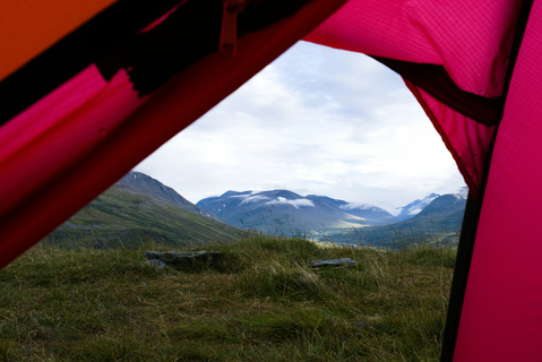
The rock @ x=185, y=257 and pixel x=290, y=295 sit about 4 feet from each other.
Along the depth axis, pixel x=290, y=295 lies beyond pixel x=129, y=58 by 3 feet.
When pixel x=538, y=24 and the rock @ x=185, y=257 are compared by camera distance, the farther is the rock @ x=185, y=257.
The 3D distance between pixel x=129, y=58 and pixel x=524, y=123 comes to 11 feet.
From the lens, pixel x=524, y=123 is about 13 feet away.
